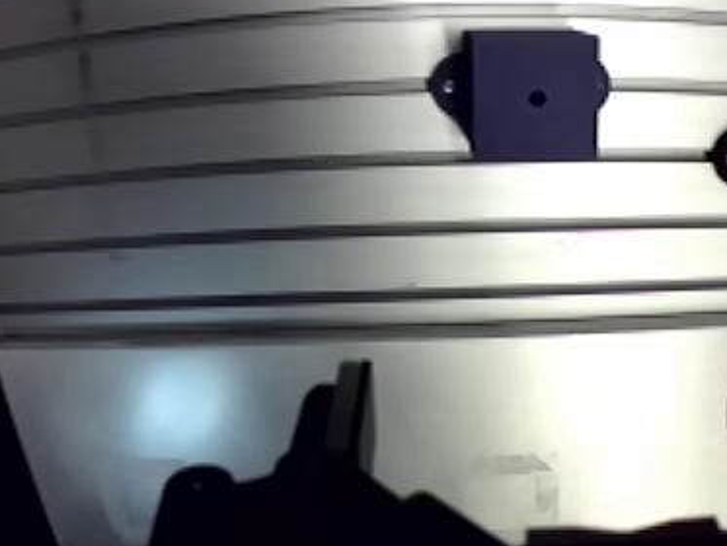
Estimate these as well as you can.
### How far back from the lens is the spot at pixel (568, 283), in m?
0.532 m

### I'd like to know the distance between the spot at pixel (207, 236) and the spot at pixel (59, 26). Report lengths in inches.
7.5 in

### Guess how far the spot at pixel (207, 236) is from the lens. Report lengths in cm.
53.7 cm

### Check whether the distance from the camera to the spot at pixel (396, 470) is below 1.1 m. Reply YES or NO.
YES

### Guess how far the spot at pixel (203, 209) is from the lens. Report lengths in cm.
52.5 cm

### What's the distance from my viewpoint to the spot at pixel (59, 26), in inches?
18.9 in

